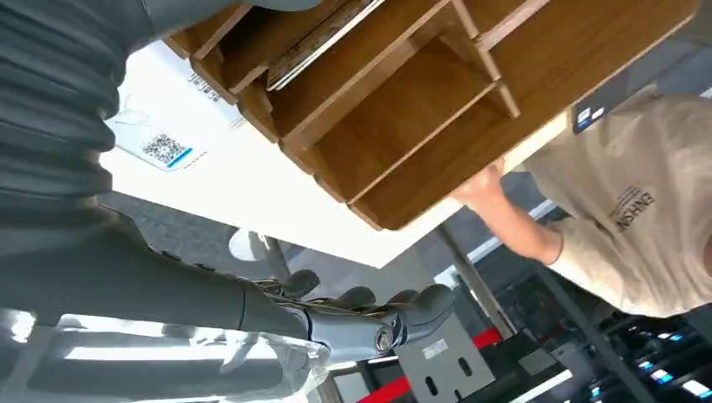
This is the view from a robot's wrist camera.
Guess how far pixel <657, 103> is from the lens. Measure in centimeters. about 74.6 centimeters
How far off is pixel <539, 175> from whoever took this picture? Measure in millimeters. about 878 millimeters
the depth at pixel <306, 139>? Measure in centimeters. about 23.8 centimeters
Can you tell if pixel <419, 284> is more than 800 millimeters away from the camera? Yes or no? yes
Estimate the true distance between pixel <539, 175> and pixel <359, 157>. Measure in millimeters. about 793 millimeters
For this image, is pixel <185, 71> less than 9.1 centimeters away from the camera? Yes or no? no
